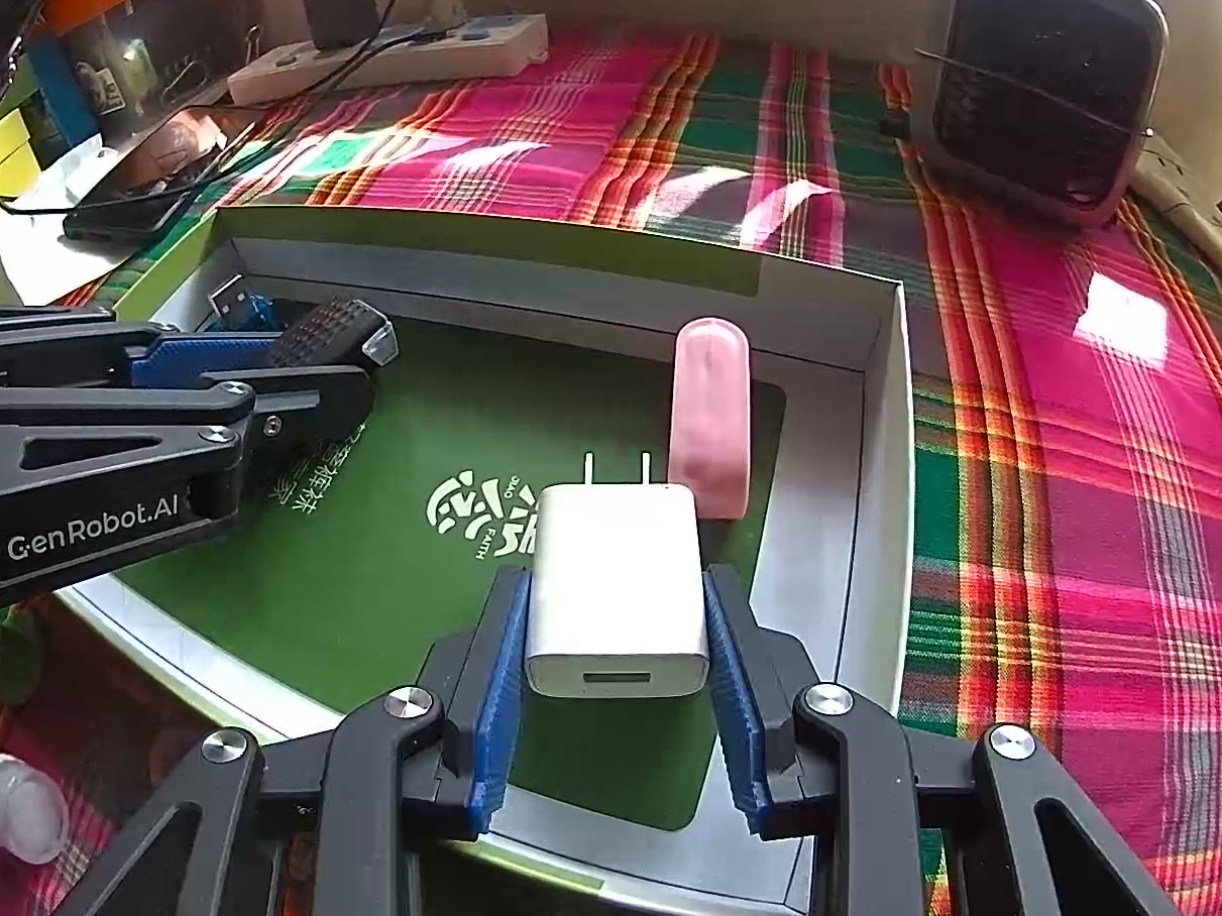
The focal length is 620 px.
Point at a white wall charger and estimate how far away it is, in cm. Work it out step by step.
Position in the image: (616, 590)
Opposite edges: (533, 576), (700, 576)
Apparent size = 700 - 533 = 167 px
Actual size ~ 3.1 cm
Distance = focal length * actual size / apparent size = 620 * 3.1 / 167 = 11.5 cm
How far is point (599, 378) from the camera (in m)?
0.175
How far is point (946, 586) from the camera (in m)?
0.133
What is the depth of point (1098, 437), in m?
0.158
